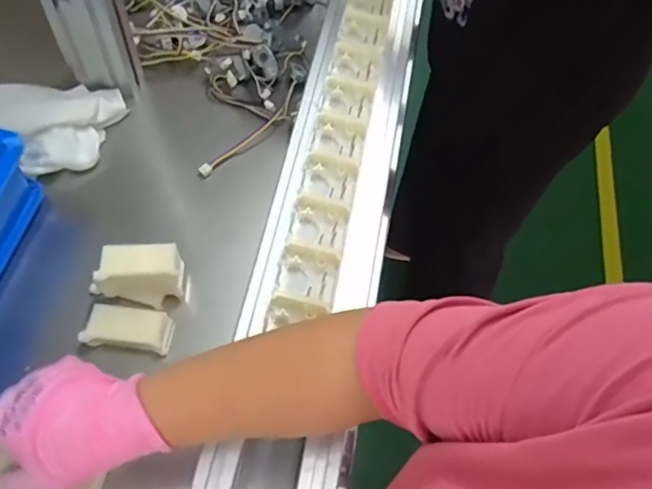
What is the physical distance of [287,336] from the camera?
384 millimetres

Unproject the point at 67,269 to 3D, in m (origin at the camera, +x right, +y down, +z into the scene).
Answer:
(-0.336, 0.032, 0.728)

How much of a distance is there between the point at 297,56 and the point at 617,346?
0.681m

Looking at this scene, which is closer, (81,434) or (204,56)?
(81,434)

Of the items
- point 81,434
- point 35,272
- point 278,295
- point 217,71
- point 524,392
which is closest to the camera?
point 524,392

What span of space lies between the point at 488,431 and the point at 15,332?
1.845 ft

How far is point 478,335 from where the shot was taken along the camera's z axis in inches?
11.07

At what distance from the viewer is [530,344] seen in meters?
0.256

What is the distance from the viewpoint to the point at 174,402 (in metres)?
0.368

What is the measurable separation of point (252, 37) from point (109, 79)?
0.200 metres

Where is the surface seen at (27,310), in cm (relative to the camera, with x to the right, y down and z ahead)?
(-34.7, 7.7, 65.3)

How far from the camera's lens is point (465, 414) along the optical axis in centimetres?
27.9

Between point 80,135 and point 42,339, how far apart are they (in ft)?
0.830

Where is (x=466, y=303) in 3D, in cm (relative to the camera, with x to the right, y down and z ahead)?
(8.6, 3.6, 34.5)

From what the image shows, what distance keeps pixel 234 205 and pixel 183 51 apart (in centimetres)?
31.4

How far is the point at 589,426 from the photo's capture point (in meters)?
0.211

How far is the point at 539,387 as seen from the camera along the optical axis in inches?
9.59

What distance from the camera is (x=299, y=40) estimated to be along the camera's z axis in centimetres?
78.9

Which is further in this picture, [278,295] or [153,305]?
[153,305]

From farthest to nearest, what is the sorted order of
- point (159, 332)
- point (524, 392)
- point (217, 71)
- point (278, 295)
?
point (217, 71) → point (159, 332) → point (278, 295) → point (524, 392)

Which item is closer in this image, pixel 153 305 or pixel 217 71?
pixel 153 305

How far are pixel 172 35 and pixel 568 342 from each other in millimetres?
696

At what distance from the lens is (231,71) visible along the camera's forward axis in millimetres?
759
